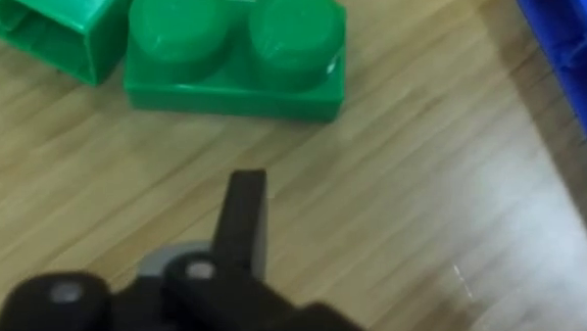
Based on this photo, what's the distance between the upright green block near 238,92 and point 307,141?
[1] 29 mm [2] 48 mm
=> 1
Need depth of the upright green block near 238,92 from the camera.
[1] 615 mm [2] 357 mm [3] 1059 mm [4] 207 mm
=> 4
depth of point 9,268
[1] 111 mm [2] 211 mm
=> 2
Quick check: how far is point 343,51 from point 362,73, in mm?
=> 25 mm
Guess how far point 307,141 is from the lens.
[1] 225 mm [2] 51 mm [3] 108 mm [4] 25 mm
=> 1
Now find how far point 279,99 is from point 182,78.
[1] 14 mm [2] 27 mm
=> 2
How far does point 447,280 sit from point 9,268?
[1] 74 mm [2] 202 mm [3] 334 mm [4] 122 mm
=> 4
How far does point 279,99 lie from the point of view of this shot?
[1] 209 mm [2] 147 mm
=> 1
